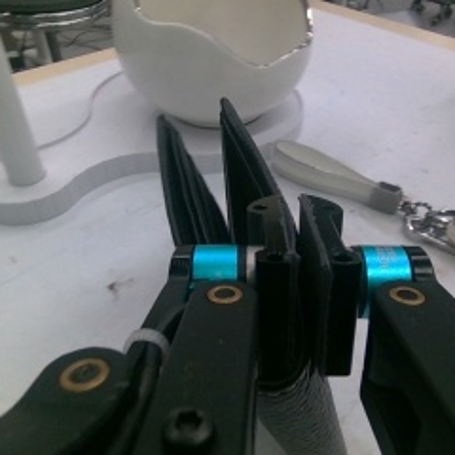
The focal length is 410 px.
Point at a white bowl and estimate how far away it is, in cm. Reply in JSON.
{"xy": [207, 50], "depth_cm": 23.0}
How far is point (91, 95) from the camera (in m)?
0.323
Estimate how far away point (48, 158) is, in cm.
25.9
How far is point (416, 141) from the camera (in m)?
0.330
